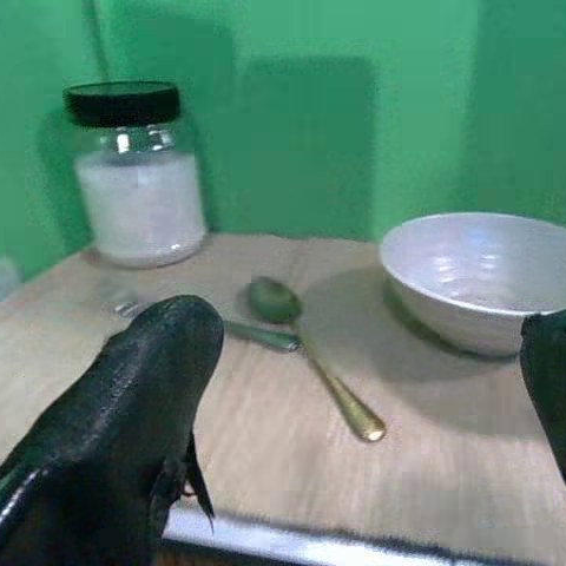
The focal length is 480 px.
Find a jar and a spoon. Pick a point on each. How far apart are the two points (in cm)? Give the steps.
Jar: pixel (136, 170), depth ≈ 40.9 cm
Spoon: pixel (272, 301), depth ≈ 36.5 cm
Offset in the image plane ≈ 16.5 cm
Depth offset = 40.9 - 36.5 = 4.4 cm
Total distance = sqrt(offset in the image plane^2 + depth offset^2) = sqrt(16.5^2 + 4.4^2) = 17.1 cm
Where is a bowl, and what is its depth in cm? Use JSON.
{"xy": [469, 274], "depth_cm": 37.9}
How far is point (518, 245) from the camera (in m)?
0.373
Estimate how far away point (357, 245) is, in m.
0.482
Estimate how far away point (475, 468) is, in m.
0.241
